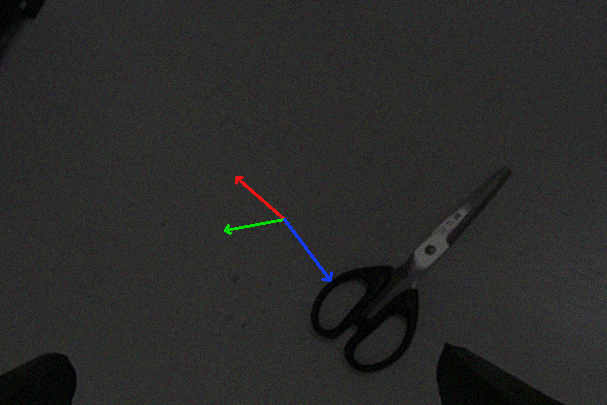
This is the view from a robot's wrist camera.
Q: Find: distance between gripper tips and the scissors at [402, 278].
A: 10.5 in
